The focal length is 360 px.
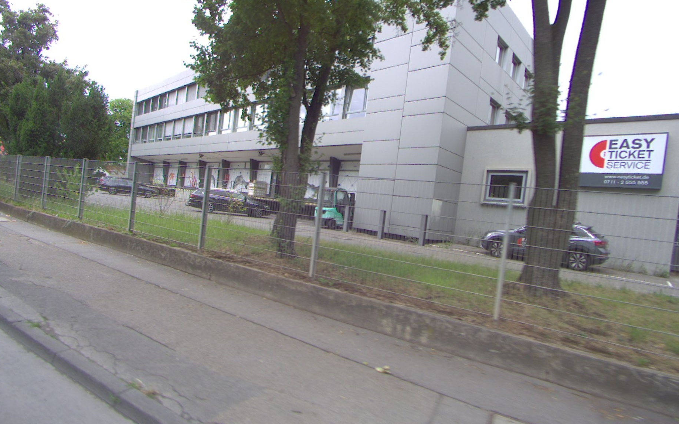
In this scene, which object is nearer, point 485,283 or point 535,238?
point 535,238

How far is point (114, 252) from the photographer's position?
7547 mm

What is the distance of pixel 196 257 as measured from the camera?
251 inches

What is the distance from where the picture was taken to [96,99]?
13.9 metres

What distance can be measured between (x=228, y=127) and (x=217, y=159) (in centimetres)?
531

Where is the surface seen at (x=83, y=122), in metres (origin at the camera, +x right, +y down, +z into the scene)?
(-9.19, -3.11, 13.11)

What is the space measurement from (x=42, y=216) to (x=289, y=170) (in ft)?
27.9

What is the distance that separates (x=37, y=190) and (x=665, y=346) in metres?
16.7

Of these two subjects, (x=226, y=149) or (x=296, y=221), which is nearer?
(x=296, y=221)

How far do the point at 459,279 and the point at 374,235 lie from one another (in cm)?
1234

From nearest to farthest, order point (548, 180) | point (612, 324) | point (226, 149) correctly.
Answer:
1. point (612, 324)
2. point (548, 180)
3. point (226, 149)

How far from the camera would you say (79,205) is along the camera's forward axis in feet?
30.4

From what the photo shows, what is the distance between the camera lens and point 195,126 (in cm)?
3481

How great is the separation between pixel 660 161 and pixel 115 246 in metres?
17.1

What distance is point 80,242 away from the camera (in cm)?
827

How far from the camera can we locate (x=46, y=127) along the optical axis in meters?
13.1

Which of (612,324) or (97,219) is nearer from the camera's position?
(612,324)

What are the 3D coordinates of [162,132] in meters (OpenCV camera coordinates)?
(-19.69, -8.47, 40.60)

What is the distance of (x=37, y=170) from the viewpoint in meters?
12.8

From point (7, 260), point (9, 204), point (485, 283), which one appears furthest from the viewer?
point (9, 204)

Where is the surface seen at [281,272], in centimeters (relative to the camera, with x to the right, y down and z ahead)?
(-89, 90, 553)

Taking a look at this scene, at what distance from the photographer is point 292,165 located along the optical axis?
20.4ft

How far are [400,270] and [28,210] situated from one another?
37.2 feet
